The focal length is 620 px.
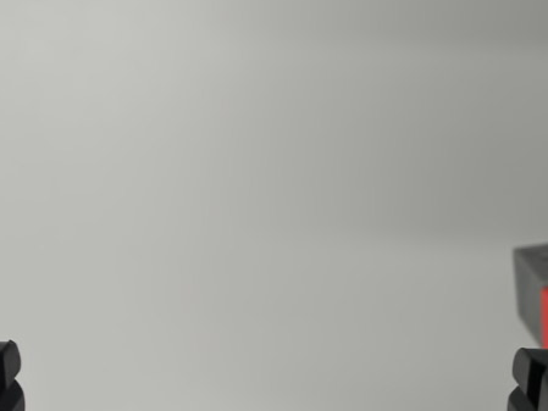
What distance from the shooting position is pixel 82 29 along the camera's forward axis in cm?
39.6

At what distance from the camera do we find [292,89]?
1.325 ft

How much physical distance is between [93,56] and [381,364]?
0.992 ft

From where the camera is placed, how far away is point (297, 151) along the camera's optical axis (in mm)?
418

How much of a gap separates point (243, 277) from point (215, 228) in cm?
4.3

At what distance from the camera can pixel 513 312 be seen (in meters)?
0.454

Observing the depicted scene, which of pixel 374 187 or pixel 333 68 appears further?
pixel 374 187

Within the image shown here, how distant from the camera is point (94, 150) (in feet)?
1.385

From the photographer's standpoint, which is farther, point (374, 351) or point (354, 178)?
point (374, 351)

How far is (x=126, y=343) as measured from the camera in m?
0.473

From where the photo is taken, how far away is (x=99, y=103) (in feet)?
1.348

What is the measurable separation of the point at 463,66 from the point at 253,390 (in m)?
0.285

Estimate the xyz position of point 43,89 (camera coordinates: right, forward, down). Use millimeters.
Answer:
(-152, 409, -76)

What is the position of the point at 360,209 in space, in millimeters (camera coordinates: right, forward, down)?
(60, 430, 3)

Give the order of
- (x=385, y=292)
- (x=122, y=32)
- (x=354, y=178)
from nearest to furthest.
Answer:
(x=122, y=32) < (x=354, y=178) < (x=385, y=292)

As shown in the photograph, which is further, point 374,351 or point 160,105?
point 374,351

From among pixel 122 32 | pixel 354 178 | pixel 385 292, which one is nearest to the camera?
pixel 122 32

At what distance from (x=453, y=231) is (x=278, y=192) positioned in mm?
126

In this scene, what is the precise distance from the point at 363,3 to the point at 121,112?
17.2cm

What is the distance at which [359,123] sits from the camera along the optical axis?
410mm

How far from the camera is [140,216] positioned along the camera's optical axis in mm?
437

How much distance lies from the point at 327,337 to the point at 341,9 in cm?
23.6

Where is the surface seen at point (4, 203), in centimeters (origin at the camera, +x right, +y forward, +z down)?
(-18.9, 43.7, -0.2)
